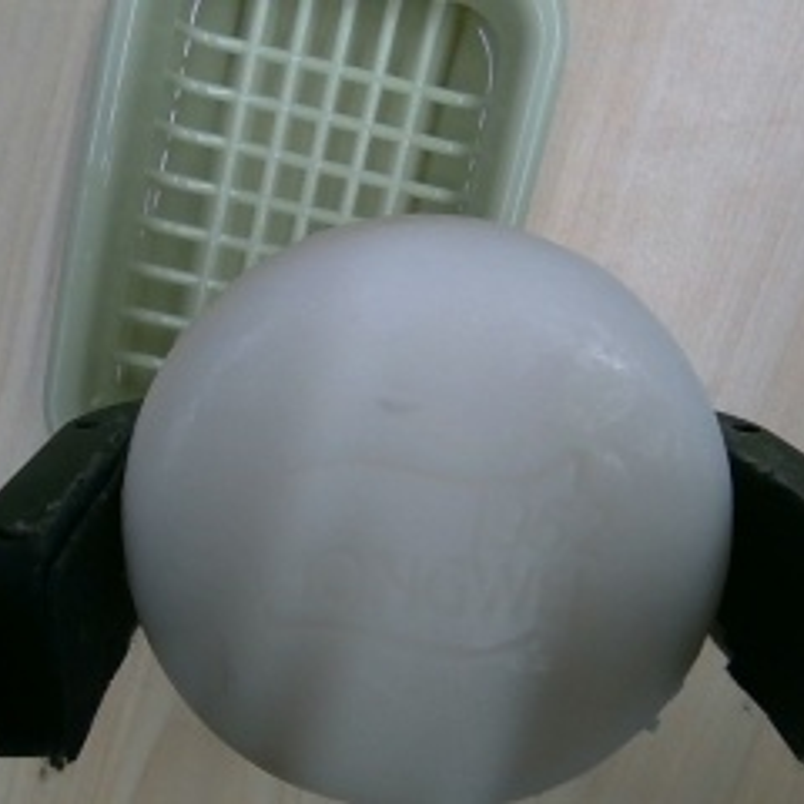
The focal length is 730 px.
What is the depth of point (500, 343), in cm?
6.9
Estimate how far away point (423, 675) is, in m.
0.073
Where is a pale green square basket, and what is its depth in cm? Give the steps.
Pixel: (296, 115)
Edge pixels: (72, 212), (524, 212)
Apparent size = 524 - 72 = 452 px
Physical size ≈ 8.7 cm
Depth = focal length * physical size / apparent size = 730 * 8.7 / 452 = 14.1 cm
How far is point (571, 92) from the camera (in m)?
0.163
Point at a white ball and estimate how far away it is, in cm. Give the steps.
Pixel: (427, 487)
Edge pixels: (125, 510), (728, 510)
Apparent size = 728 - 125 = 603 px
Physical size ≈ 6.3 cm
Depth = focal length * physical size / apparent size = 730 * 6.3 / 603 = 7.6 cm
